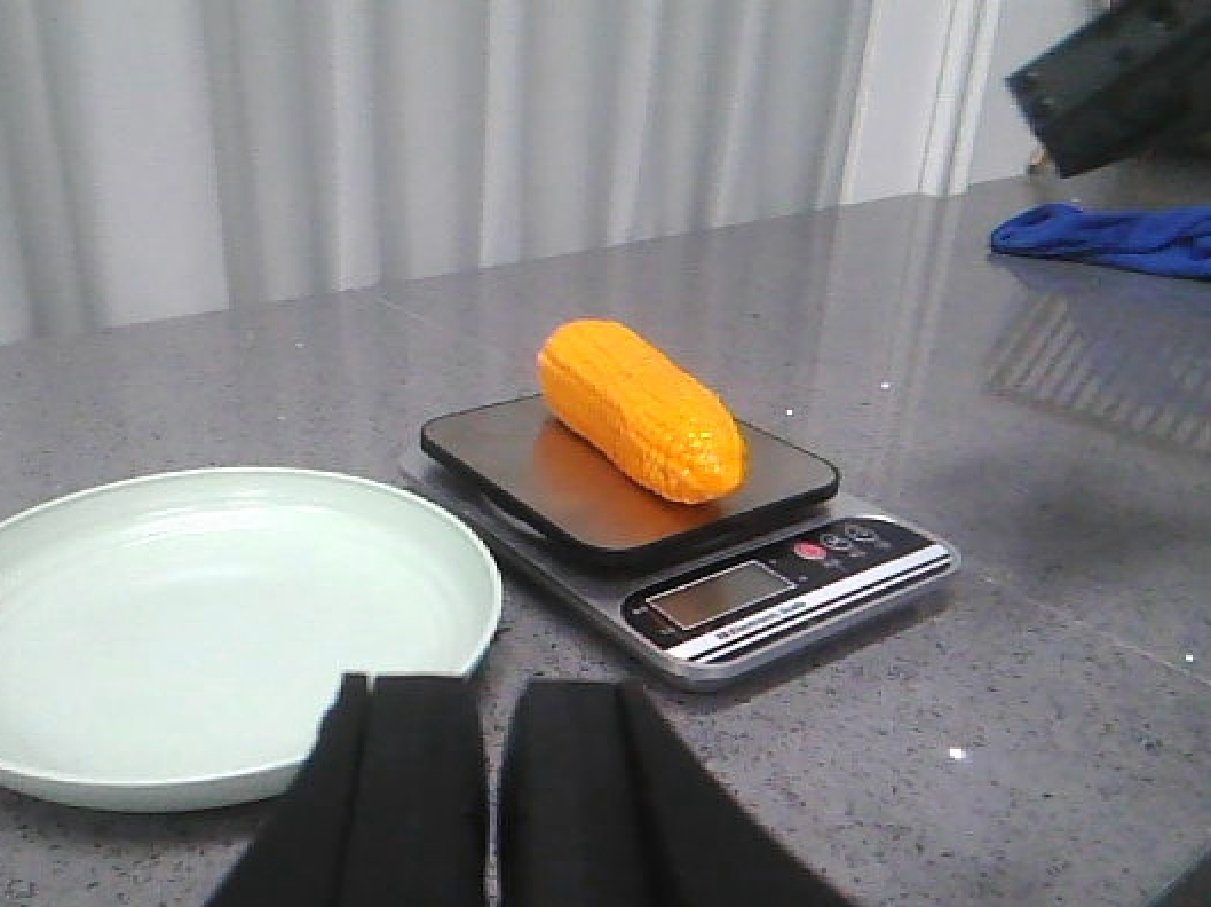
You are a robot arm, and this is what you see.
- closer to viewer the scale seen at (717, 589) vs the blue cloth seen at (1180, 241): the scale
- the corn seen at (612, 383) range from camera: 45 cm
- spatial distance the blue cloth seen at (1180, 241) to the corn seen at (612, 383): 69 cm
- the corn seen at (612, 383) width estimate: 5 cm
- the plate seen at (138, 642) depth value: 39 cm
